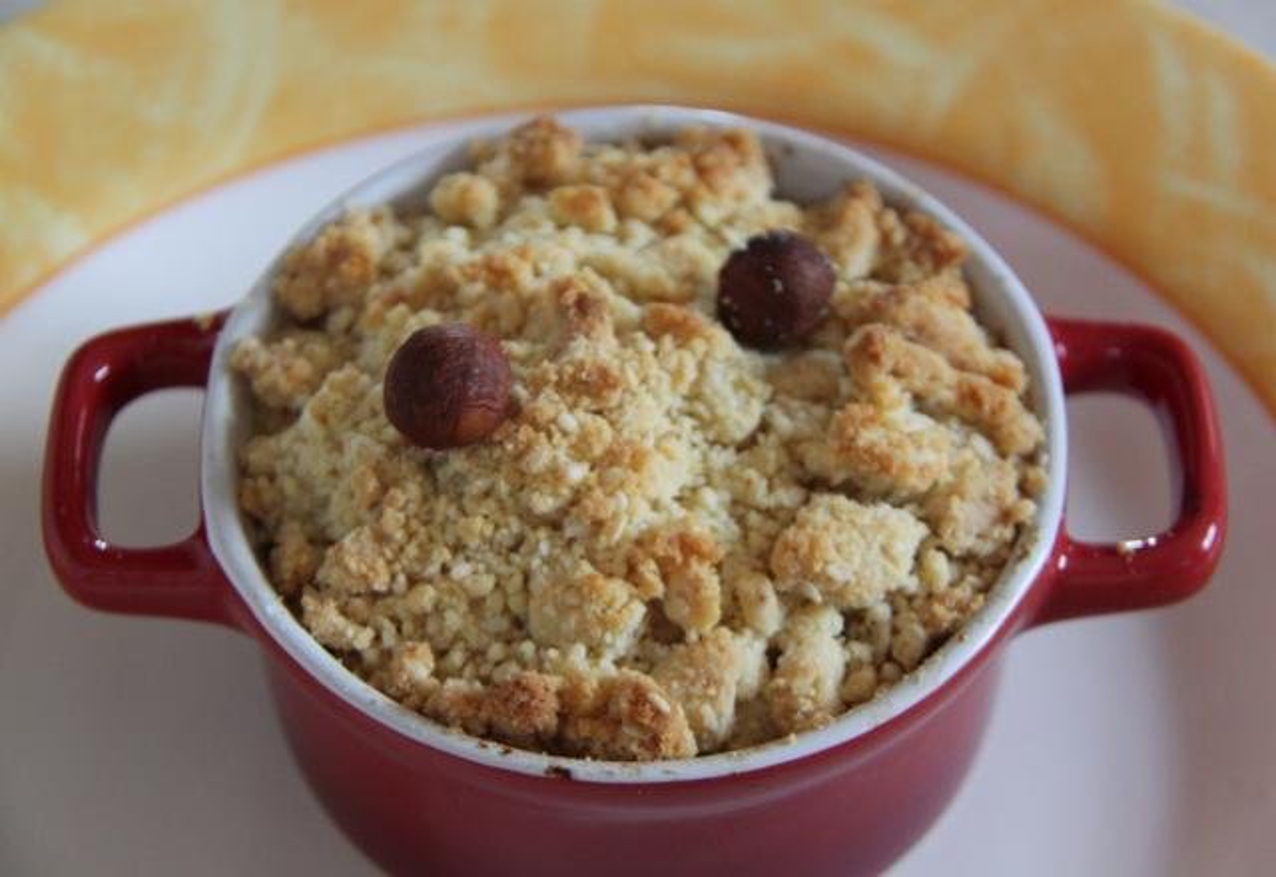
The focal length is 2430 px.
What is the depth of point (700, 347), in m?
0.28
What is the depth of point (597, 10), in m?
0.37
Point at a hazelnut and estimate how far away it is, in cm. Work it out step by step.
Position in the image: (447, 387)
Edge pixels: (391, 421), (503, 351)
Span in the image = √((503 − 391)² + (421 − 351)²) = 132 px
Physical span ≈ 1.4 cm
Distance = focal length × physical span / span in the image = 2430 × 1.4 / 132 = 25.8 cm
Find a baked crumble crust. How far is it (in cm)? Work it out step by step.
Position in the image: (638, 453)
Edge pixels: (250, 441), (1039, 471)
Span in the image = √((1039 − 250)² + (471 − 441)²) = 790 px
Physical span ≈ 8.9 cm
Distance = focal length × physical span / span in the image = 2430 × 8.9 / 790 = 27.4 cm
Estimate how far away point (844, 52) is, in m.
0.37
